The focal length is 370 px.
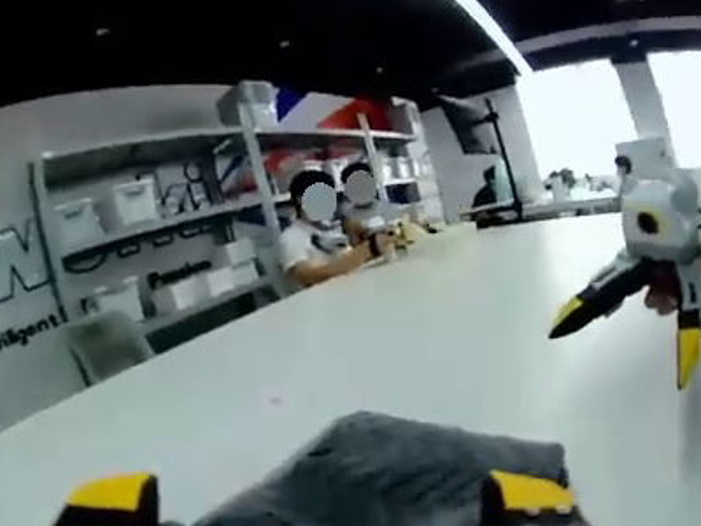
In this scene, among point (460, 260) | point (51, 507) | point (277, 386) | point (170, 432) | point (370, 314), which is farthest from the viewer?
point (460, 260)

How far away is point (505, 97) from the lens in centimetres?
509.4

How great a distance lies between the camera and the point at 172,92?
2704 mm

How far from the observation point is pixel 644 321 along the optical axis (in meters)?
0.387

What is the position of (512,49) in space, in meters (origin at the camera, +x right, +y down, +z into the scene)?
(1.980, -2.672, 3.634)

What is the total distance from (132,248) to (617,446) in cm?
276.7

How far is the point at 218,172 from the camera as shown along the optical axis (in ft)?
9.734

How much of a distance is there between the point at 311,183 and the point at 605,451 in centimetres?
166.7

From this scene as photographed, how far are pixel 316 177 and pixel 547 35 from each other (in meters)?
4.870

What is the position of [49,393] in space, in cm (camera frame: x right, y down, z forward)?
(-192.2, 76.2, 163.9)

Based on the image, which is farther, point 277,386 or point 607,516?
point 277,386

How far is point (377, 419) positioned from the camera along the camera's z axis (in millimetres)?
243

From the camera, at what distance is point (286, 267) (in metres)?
1.596

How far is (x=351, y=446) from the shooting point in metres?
0.218

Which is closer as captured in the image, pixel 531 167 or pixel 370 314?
pixel 370 314

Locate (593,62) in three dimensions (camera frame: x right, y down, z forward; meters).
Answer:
(3.653, -3.176, 4.026)

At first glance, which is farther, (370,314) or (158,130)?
(158,130)

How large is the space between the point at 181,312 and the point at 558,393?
206.0 centimetres

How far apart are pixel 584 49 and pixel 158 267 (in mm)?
6147

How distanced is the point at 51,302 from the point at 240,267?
1.351 metres

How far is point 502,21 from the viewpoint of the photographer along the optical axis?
3664mm

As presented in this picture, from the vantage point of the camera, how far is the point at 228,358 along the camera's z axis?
0.697m

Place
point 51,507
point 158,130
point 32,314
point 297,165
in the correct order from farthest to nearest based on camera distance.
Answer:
point 297,165 > point 158,130 > point 32,314 > point 51,507
